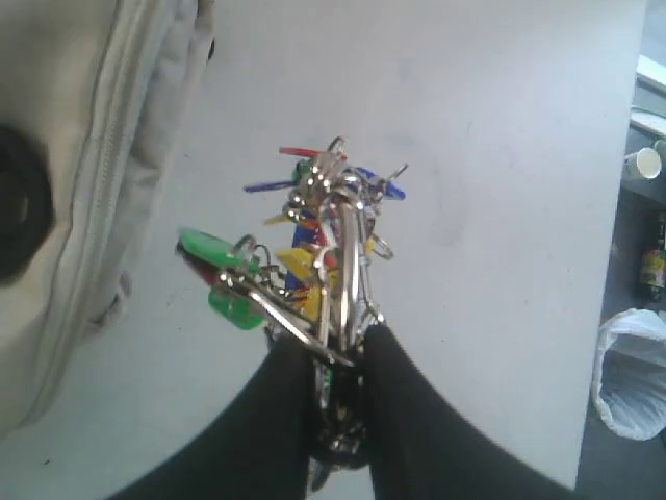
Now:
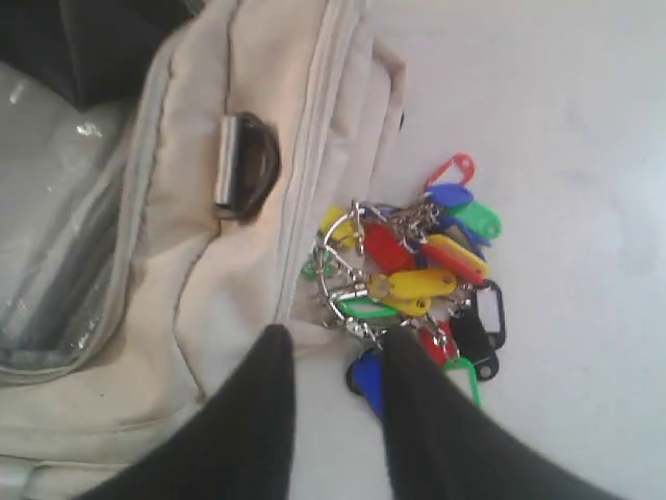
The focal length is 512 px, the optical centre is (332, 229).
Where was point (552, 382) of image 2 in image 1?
hidden
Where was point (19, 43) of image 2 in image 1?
out of view
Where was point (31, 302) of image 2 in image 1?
out of view
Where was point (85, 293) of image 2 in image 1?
out of view
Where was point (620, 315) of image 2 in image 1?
[415, 301]
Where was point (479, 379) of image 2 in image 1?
hidden
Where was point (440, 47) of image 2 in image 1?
out of view
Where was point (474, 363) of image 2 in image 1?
hidden
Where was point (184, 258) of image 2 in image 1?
out of view
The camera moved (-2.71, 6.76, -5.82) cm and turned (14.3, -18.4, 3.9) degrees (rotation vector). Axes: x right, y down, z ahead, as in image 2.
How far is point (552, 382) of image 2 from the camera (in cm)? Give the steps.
In image 1: hidden, so can't triangulate
Estimated depth ≈ 34.7 cm
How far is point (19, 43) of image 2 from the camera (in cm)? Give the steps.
In image 1: out of view, so can't triangulate
Estimated depth ≈ 32.7 cm
